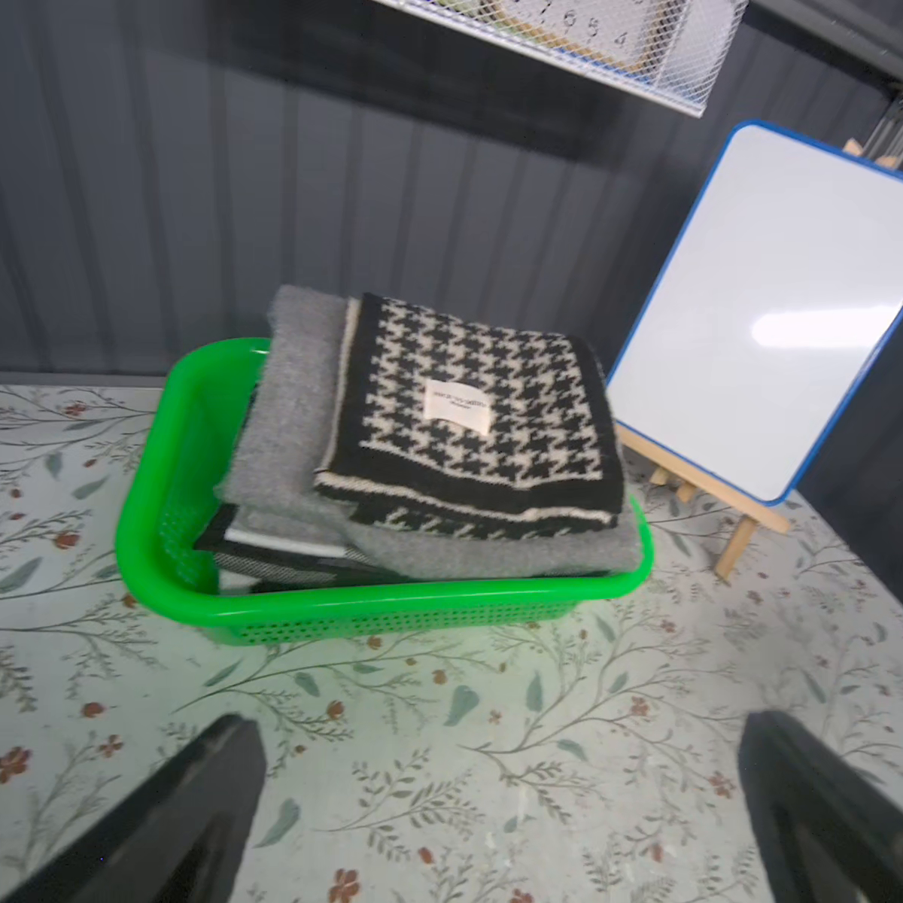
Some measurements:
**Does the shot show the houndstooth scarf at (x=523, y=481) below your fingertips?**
No.

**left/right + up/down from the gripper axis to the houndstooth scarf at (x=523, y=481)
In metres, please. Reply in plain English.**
The sideways and vertical offset from the gripper's axis to the houndstooth scarf at (x=523, y=481) is 0.019 metres right and 0.083 metres down.

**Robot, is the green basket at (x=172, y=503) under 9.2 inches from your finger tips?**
no

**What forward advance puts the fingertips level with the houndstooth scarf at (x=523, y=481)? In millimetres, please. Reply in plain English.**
Counting only the direction the gripper points, the houndstooth scarf at (x=523, y=481) is ahead of the jaw tips by 230 millimetres.

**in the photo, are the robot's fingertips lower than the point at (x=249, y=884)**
No.

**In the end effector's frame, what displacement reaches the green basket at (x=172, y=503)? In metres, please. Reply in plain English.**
In the end effector's own frame, reaching the green basket at (x=172, y=503) takes a move of 0.216 metres left, 0.096 metres down and 0.226 metres forward.

